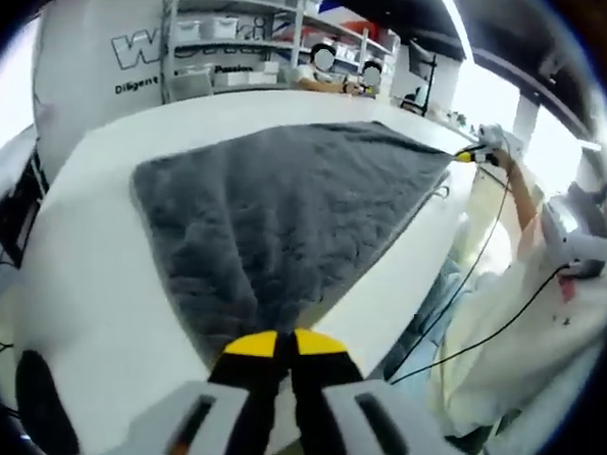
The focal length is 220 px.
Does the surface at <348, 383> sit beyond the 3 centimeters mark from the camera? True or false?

true

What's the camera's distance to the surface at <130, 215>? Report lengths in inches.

7.4 inches

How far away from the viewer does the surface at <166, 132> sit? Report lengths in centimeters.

40.9 centimeters

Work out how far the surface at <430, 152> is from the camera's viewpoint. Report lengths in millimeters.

465 millimeters

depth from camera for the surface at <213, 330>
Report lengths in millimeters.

111 millimeters

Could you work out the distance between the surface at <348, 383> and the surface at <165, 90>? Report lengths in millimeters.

2843 millimeters

